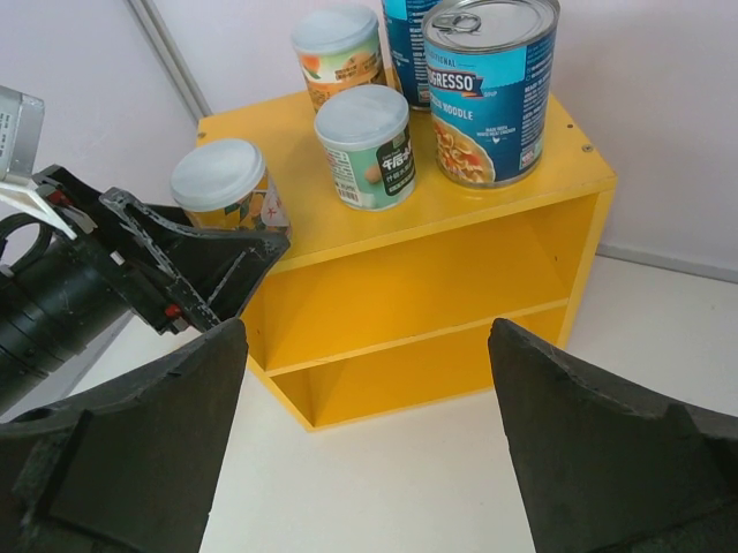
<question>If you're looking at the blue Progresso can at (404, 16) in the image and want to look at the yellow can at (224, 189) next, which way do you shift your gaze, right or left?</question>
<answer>left</answer>
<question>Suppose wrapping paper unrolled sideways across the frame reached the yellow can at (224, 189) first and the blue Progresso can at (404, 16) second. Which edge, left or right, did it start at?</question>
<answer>left</answer>
